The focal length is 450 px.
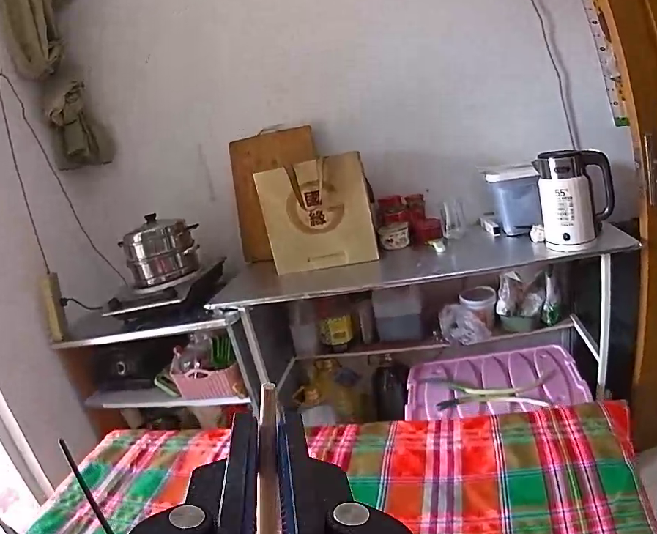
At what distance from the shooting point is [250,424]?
0.108 metres

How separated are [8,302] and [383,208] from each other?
128.1 centimetres

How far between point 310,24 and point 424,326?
1.105 metres

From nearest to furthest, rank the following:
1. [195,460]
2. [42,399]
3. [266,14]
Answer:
[195,460], [42,399], [266,14]

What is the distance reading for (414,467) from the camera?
0.486m

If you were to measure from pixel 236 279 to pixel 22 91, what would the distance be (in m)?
1.093

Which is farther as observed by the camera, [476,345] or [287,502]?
[476,345]

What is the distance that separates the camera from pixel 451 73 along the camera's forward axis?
137.5 cm

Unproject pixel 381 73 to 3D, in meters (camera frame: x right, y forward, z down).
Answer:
(0.195, 1.418, -0.651)

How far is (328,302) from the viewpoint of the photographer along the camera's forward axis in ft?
5.022

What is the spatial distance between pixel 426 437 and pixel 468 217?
42.37 inches

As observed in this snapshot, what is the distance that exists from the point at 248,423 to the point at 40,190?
1.657m

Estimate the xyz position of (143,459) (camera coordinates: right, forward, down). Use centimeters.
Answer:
(-27.3, 59.1, 28.8)

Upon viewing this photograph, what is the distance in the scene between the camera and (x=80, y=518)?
467 millimetres

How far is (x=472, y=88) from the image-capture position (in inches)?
54.09

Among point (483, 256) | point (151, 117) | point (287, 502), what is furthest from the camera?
point (151, 117)

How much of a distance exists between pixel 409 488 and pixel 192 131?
1475 millimetres

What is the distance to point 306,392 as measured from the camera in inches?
60.61

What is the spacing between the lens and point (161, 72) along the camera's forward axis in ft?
5.008

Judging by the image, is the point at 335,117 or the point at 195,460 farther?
the point at 335,117

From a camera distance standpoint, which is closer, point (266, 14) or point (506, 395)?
point (506, 395)

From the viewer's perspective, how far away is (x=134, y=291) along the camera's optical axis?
4.483 feet

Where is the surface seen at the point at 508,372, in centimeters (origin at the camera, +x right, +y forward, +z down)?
(56.3, 128.4, 30.7)
